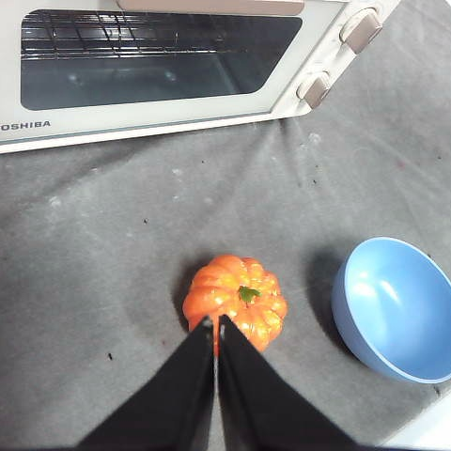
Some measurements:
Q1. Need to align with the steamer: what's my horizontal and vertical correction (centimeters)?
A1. 8.6 centimetres to the left / 7.0 centimetres up.

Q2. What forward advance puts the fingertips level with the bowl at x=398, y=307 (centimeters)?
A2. 28.3 centimetres.

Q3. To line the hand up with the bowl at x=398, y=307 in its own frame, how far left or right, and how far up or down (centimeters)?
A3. 18.9 centimetres to the right / 16.5 centimetres down.

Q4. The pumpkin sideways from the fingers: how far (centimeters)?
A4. 1.4 centimetres to the right.

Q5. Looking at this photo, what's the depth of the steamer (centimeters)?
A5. 44.4 centimetres.

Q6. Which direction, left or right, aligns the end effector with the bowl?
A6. Right.

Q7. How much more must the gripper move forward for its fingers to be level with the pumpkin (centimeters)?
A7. 18.7 centimetres.

